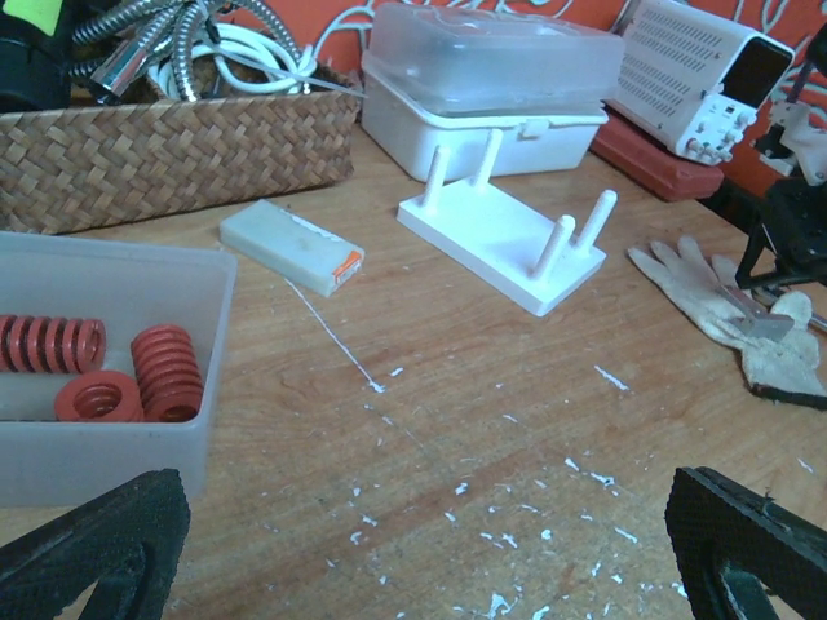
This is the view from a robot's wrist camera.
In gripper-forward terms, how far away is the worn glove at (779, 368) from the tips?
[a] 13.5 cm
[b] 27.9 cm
b
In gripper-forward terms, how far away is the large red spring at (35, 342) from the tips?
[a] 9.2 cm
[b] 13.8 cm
b
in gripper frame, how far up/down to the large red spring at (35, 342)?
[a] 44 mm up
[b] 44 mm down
b
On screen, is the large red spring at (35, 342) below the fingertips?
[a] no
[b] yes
a
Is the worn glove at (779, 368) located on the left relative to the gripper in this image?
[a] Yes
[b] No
b
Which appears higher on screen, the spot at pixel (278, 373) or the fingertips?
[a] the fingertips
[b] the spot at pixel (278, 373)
b
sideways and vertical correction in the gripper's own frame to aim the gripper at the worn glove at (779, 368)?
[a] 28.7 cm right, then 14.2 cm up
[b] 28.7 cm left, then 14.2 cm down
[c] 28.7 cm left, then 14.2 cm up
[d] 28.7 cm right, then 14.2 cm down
d
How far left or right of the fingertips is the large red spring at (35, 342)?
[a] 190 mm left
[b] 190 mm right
a
